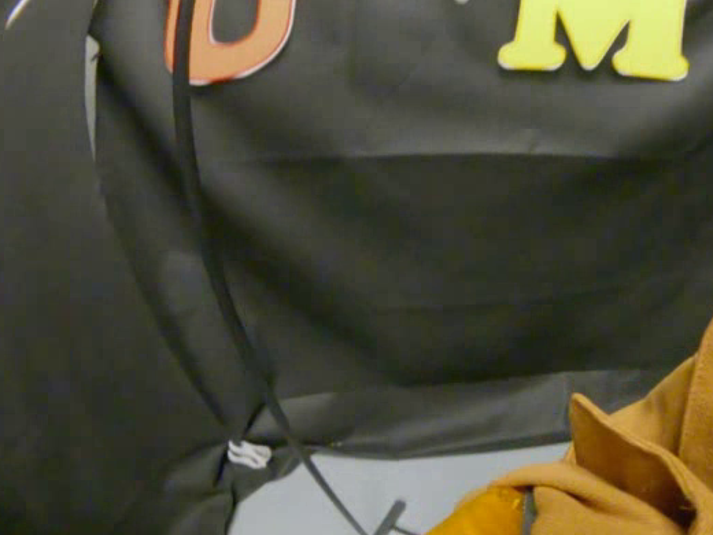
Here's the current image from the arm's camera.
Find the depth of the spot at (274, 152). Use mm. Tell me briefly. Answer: The z-distance from the camera to the spot at (274, 152) is 708 mm.
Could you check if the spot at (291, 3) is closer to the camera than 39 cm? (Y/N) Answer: N
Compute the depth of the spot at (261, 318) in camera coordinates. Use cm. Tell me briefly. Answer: Seen from the camera, the spot at (261, 318) lies at a depth of 87.4 cm.
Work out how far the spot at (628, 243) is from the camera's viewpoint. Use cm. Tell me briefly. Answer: The spot at (628, 243) appears at a camera distance of 65.2 cm.
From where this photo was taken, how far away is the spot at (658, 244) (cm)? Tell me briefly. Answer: The spot at (658, 244) sits 64.3 cm from the camera.
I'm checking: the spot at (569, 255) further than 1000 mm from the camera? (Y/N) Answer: N
